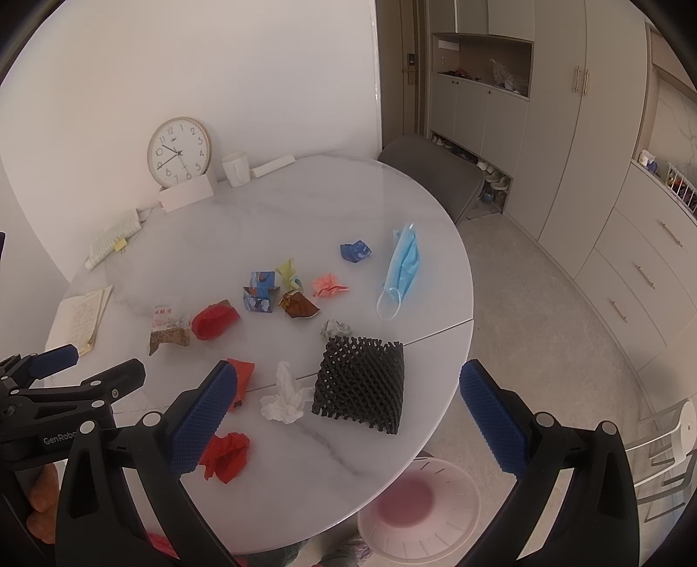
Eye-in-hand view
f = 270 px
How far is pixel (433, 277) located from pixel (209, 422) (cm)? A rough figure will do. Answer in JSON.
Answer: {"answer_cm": 45}
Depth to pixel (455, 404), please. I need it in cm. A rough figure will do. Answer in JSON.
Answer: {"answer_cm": 99}
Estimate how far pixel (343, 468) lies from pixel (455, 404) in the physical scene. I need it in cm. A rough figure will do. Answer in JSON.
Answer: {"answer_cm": 88}
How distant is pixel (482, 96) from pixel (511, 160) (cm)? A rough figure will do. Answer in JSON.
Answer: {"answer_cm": 57}
